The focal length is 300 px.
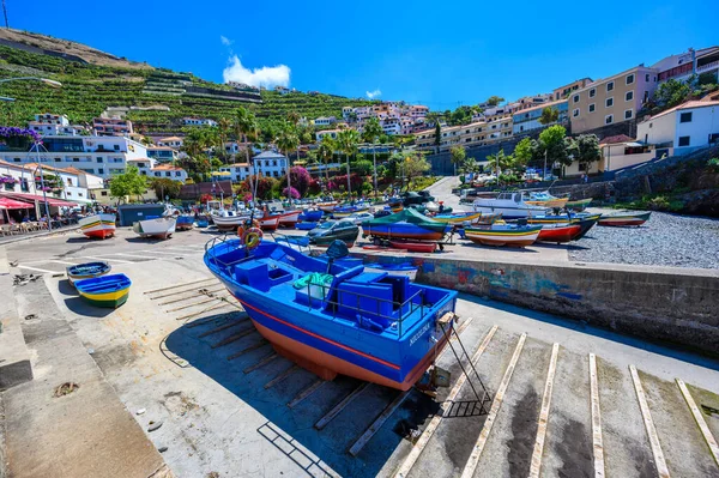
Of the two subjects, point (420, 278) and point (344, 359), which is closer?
point (344, 359)

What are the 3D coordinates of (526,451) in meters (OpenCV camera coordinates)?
(2.55, 3.23, 4.63)

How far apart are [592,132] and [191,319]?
63.1 metres

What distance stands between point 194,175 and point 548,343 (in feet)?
204

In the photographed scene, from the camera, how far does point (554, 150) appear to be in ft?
131

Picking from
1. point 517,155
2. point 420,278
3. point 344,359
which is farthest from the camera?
point 517,155

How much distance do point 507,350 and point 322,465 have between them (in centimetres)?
509

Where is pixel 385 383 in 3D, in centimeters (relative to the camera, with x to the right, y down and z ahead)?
(46, 257, 540)

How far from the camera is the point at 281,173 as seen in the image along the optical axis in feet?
208

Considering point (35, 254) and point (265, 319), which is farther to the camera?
point (35, 254)

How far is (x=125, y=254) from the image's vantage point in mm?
17797

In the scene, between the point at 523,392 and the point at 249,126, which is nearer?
the point at 523,392

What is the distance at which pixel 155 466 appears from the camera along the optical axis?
11.3 feet

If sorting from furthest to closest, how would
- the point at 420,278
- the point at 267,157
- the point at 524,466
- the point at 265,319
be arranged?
the point at 267,157, the point at 420,278, the point at 265,319, the point at 524,466

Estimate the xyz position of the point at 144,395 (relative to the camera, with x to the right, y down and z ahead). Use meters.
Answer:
(-4.13, 3.01, 5.84)

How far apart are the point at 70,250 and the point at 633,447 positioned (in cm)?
2635

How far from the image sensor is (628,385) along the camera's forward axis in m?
6.19

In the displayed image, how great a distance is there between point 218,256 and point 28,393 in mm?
4981

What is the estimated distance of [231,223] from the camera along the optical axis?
86.5ft

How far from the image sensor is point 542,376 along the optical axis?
251 inches

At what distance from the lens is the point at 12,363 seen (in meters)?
5.13

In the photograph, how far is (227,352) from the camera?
7.32 m

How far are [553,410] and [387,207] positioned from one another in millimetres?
29089
